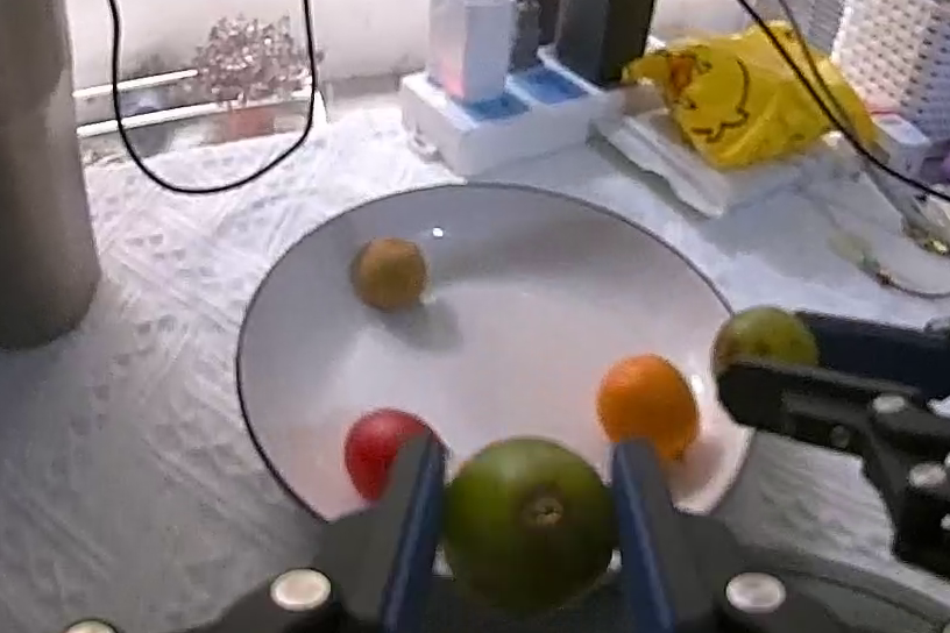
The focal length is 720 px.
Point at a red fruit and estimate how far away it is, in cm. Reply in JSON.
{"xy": [374, 441], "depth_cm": 19.9}
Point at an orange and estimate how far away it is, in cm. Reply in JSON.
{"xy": [645, 399], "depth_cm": 22.1}
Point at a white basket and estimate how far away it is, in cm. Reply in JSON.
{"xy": [917, 57], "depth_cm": 38.7}
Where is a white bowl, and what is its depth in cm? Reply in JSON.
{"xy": [548, 289], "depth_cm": 29.4}
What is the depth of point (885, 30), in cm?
40.7
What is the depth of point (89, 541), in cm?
18.5
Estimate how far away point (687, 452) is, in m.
0.228
